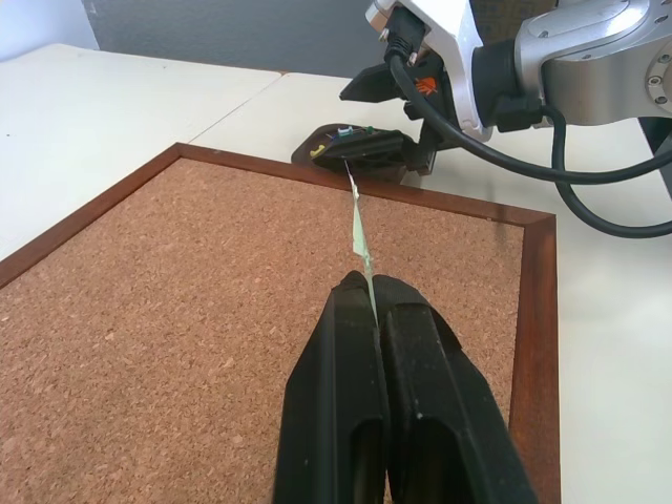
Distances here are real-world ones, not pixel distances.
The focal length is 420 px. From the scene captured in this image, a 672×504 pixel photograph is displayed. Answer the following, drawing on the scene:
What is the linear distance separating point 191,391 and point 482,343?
0.423 ft

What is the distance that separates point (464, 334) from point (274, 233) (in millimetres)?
125

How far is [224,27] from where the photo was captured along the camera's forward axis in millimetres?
683

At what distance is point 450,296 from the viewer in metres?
0.210

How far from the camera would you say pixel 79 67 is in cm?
55.6

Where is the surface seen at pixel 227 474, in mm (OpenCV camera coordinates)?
(-39, 78, 146)

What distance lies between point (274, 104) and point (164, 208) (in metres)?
0.227

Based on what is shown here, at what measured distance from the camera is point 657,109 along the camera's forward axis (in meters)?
0.207

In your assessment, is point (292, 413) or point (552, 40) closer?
point (292, 413)

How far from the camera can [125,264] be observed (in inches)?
9.11

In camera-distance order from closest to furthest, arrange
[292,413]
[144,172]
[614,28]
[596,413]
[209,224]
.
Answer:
[292,413] < [596,413] < [614,28] < [209,224] < [144,172]

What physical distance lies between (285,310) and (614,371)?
0.155 m

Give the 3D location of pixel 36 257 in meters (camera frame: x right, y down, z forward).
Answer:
(-0.172, 0.001, 0.234)

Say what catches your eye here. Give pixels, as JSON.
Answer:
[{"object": "note", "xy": [359, 219]}]

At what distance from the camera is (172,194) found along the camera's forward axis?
0.940 ft

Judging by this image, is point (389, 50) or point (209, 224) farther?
point (209, 224)

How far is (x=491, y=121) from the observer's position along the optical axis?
239mm

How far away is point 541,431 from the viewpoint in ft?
0.509
